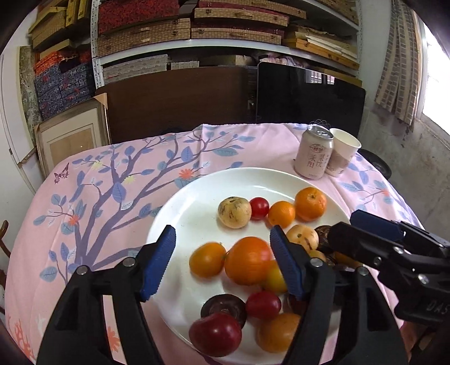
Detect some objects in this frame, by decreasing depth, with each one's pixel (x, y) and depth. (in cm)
black monitor: [286, 93]; 85.7 cm
pink beverage can: [315, 147]; 26.2 cm
paper cup: [346, 146]; 25.3 cm
red tomato: [260, 207]; 21.5 cm
orange fruit: [310, 203]; 20.2 cm
orange fruit: [282, 213]; 19.8 cm
yellow potato: [234, 212]; 19.3 cm
yellow potato: [303, 234]; 16.9 cm
orange fruit: [207, 261]; 15.4 cm
white plate: [180, 297]; 14.2 cm
orange fruit: [247, 262]; 13.4 cm
orange fruit: [274, 282]; 13.2 cm
red tomato: [263, 305]; 11.4 cm

